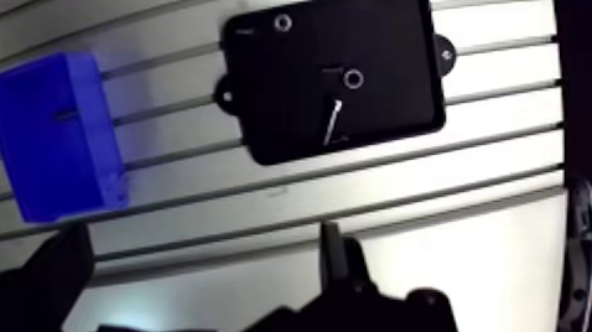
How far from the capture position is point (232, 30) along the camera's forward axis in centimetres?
44.0

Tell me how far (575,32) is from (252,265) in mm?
1395

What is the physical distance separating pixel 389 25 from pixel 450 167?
6.58 inches

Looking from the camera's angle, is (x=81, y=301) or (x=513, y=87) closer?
(x=513, y=87)

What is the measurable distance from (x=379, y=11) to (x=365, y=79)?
0.070m

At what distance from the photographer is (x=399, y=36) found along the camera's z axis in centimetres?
45.0

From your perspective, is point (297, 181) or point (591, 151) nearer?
point (297, 181)

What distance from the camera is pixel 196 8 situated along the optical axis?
43.9 cm

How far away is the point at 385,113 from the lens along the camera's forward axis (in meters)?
0.473

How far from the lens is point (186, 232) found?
1.678 ft

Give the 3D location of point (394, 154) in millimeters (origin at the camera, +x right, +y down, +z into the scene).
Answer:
(103, -13, 493)

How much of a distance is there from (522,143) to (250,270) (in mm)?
338

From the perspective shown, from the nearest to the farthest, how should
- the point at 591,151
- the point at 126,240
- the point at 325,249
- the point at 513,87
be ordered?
the point at 325,249 → the point at 513,87 → the point at 126,240 → the point at 591,151

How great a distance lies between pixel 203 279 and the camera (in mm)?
520

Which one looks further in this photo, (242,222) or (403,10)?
(242,222)

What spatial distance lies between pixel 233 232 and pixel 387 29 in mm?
271

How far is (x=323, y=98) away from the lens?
18.33 inches

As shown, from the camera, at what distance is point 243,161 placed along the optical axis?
1.606 ft

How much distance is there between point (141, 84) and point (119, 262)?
0.695 feet

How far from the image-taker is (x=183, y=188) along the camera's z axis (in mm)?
497

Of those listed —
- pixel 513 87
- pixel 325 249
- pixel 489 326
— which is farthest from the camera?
pixel 489 326

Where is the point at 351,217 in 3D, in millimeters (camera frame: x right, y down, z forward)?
(60, 56, 514)

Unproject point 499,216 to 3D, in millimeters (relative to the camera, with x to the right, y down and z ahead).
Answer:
(234, 56, 509)
